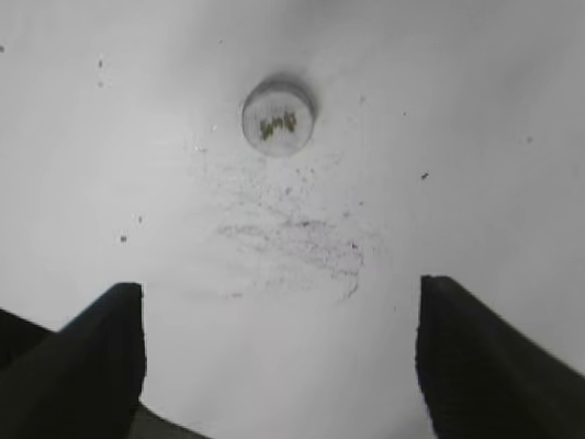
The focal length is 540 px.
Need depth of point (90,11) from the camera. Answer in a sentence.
The distance from the camera to point (90,11) is 20.0 centimetres.
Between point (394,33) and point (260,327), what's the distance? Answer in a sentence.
The direct distance between point (394,33) and point (260,327) works out to 15.0 centimetres.
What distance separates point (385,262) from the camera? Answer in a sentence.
The camera depth at point (385,262) is 25.3 centimetres.
